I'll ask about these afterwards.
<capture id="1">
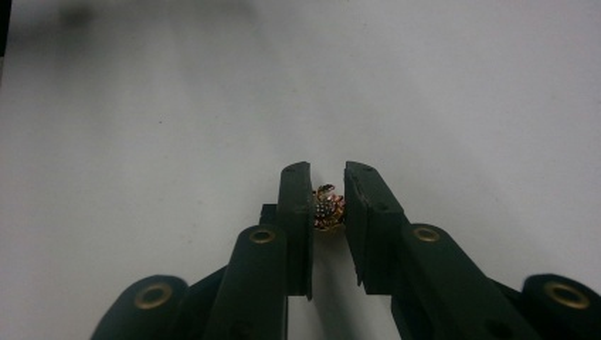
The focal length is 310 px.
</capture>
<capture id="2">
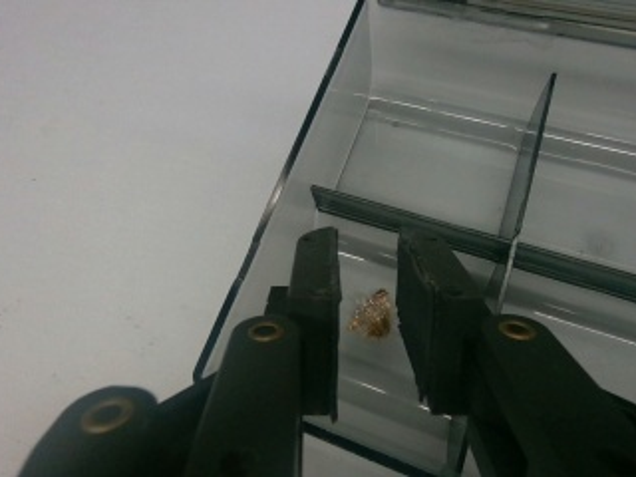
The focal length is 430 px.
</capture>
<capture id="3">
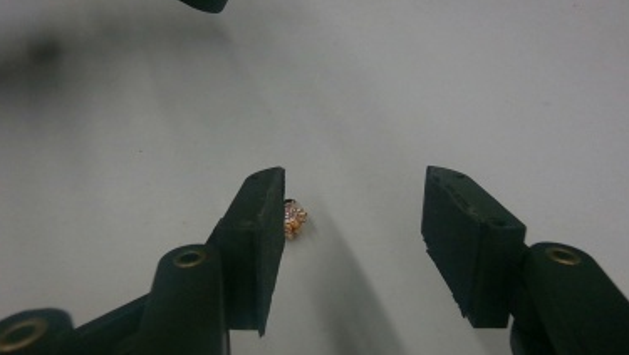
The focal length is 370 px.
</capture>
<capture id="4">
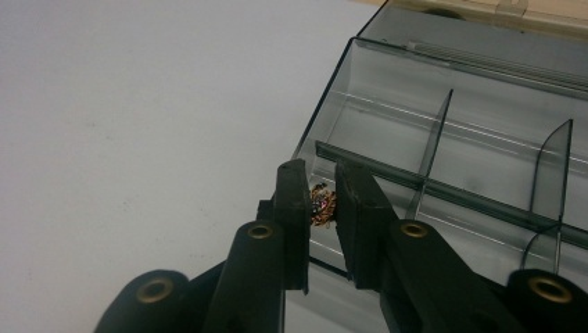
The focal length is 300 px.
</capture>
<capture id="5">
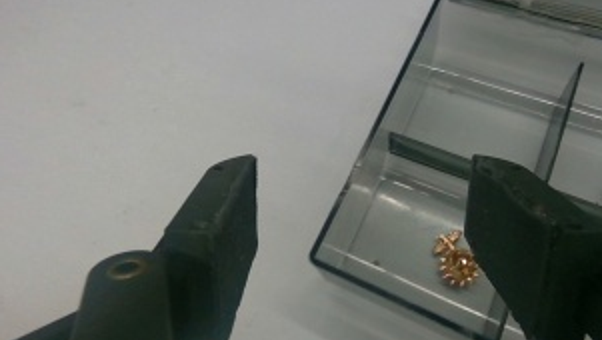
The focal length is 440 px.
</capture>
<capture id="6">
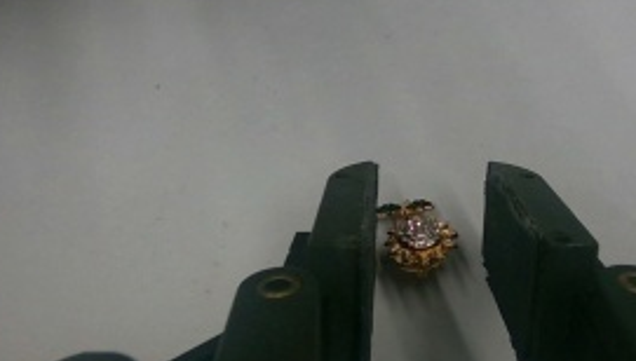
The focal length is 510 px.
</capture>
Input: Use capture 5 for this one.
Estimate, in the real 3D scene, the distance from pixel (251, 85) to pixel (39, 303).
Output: Around 140 mm.
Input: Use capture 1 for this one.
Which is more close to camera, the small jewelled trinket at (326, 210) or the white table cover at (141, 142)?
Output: Closer: the small jewelled trinket
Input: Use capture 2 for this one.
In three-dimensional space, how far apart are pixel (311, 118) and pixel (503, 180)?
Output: The distance is about 74 mm.
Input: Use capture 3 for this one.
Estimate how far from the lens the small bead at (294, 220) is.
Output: 145 mm or so.
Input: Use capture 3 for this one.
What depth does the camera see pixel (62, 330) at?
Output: About 55 mm.
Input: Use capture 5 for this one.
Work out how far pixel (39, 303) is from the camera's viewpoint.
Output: It's roughly 197 mm from the lens.
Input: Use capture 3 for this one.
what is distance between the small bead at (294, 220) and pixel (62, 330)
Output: Roughly 95 mm in a straight line.
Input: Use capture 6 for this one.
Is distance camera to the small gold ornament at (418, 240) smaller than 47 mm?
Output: No
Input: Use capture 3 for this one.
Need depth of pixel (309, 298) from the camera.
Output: Estimated at 134 mm.
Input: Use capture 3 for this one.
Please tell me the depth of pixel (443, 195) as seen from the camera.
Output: The depth is 86 mm.
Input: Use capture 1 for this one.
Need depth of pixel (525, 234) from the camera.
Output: Depth: 111 mm.
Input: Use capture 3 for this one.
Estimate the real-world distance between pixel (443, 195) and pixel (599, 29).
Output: They're about 209 mm apart.
